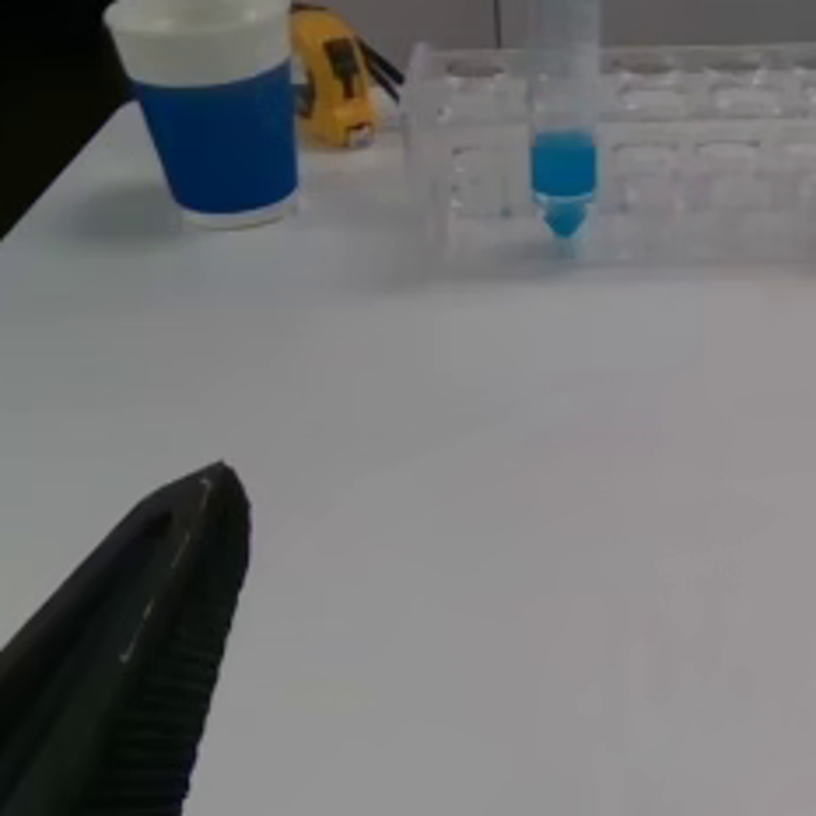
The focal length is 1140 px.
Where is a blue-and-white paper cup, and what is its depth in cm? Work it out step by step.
Pixel: (197, 33)
Edge pixels: (142, 107), (292, 100)
Span in pixels = √((292 - 142)² + (107 - 100)²) = 150 px
Real span ≈ 6.4 cm
Distance from the camera = focal length × real span / span in pixels = 1140 × 6.4 / 150 = 48.6 cm
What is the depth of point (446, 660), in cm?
31.2
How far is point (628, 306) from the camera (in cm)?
46.1
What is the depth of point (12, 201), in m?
2.387
